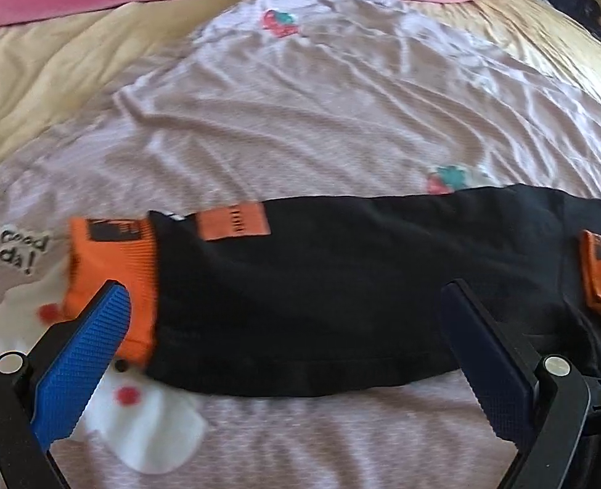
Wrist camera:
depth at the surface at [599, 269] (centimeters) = 26.3
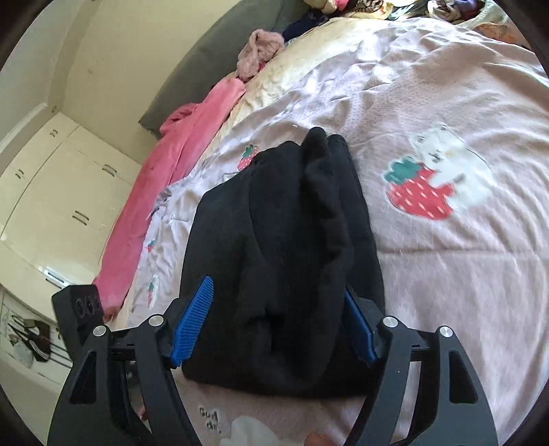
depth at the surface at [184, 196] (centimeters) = 51.6
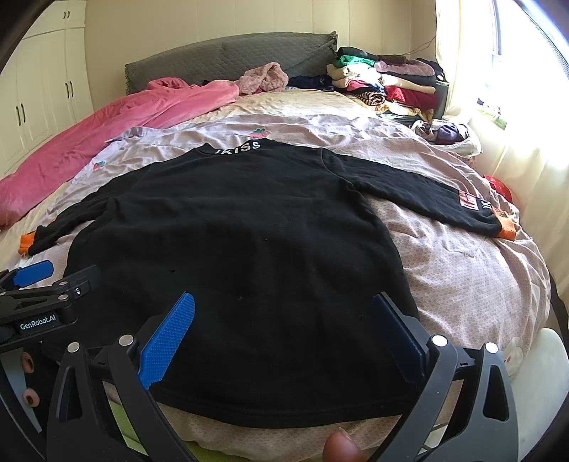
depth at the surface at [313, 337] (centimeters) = 15.9
